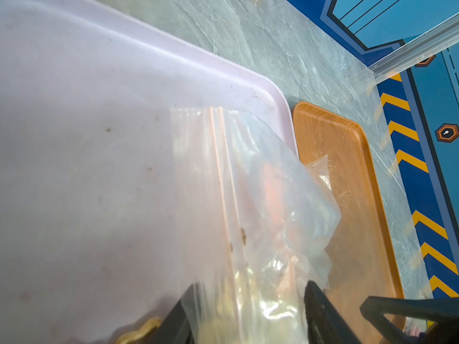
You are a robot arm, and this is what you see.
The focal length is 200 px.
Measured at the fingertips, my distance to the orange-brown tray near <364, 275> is 10 in.
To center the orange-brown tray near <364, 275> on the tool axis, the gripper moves 6 in to the right and 6 in down.
